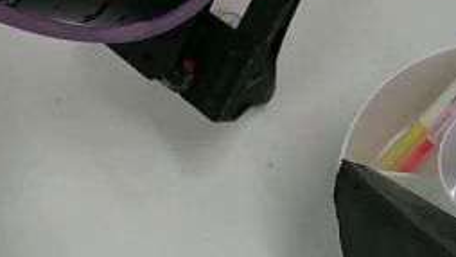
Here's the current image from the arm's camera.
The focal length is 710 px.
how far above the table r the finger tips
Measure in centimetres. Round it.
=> 28 centimeters
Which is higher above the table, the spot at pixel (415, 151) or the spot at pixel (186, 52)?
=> The spot at pixel (186, 52)
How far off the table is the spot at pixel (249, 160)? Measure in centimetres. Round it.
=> 0 centimeters
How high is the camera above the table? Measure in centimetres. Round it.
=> 42 centimeters
